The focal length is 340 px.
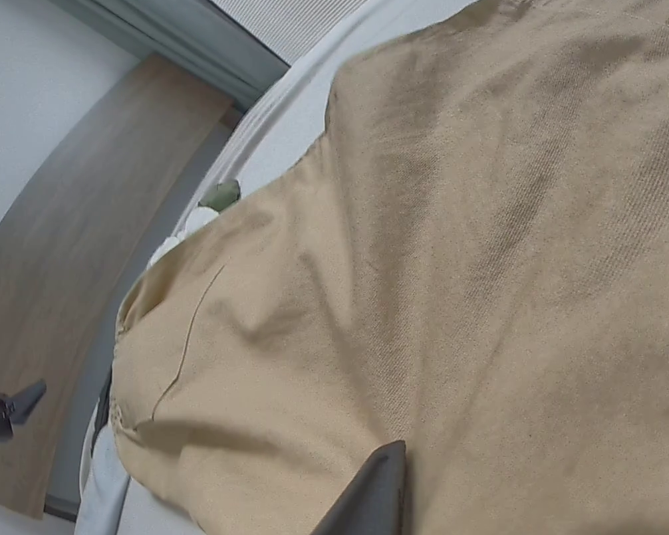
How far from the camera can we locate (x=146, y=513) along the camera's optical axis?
0.251 meters

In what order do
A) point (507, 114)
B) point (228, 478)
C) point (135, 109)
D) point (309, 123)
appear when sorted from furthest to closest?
point (135, 109) → point (309, 123) → point (228, 478) → point (507, 114)

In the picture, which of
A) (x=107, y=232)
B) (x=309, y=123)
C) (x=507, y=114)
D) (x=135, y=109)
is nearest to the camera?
(x=507, y=114)

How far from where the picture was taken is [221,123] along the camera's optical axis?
1.326m

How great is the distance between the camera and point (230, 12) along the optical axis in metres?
1.137

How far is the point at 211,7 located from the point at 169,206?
2.400 ft

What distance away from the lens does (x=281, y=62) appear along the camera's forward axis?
119.4 centimetres

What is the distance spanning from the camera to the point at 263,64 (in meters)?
1.197

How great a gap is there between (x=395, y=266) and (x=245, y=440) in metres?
0.108

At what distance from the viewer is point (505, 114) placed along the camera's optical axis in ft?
0.423

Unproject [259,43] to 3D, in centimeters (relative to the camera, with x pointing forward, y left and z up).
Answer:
(122.1, 32.5, 85.6)

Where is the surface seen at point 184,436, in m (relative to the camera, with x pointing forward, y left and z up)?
(0.195, 0.094, -0.100)

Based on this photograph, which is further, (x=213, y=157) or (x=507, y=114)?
(x=213, y=157)

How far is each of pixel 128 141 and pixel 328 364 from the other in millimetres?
1240

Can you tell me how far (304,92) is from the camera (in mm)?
509

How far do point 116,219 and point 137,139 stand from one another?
297 mm

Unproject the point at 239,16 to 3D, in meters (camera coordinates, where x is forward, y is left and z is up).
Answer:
(1.143, 0.402, 0.928)

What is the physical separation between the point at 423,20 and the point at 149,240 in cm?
102.0

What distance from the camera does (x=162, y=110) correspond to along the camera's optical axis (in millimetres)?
1166

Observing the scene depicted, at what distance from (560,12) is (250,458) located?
0.894 ft

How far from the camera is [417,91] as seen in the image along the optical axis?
0.164 metres

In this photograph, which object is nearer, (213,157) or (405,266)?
(405,266)

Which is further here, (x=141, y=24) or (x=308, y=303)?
(x=141, y=24)
